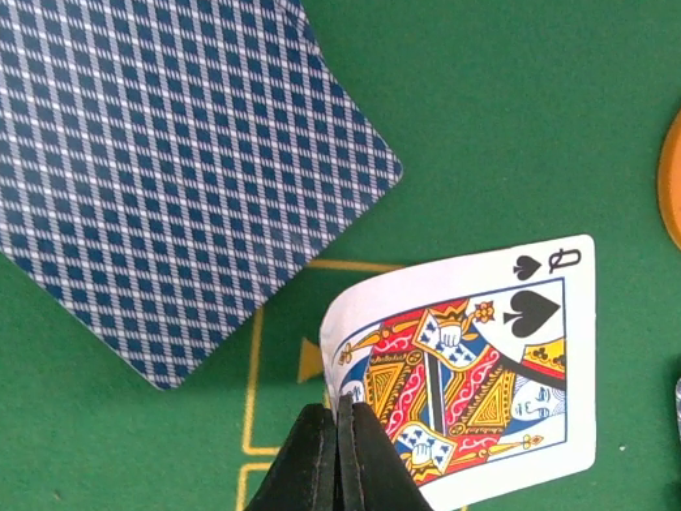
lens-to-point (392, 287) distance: 10.6 centimeters
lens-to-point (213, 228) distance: 9.2 centimeters
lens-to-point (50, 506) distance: 9.9 centimeters
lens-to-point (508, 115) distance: 10.7 centimeters
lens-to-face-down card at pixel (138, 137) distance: 8.5 centimeters
